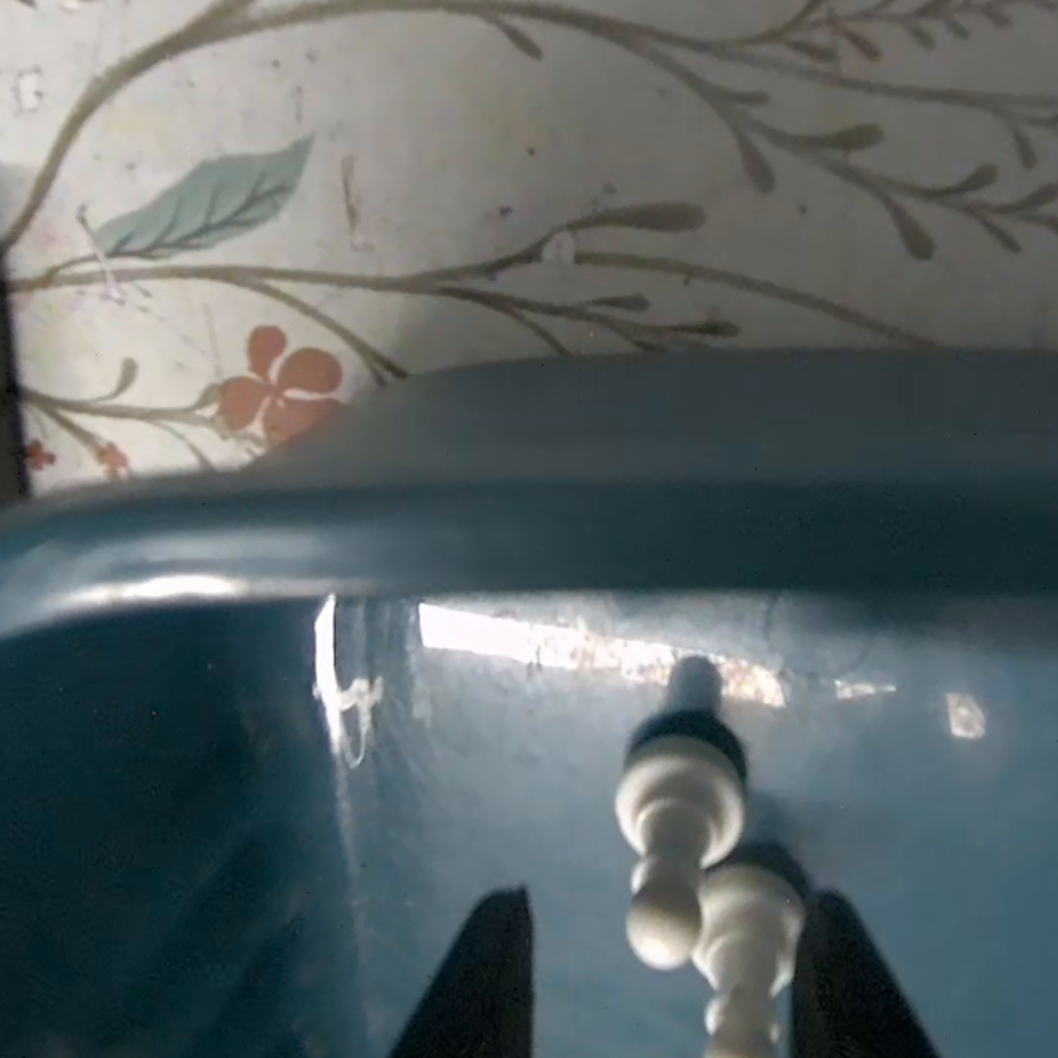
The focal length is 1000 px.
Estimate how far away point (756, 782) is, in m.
0.124
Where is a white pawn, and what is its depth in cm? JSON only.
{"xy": [681, 790], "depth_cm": 11.9}
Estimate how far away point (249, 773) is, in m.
0.121
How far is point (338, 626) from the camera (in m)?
0.123
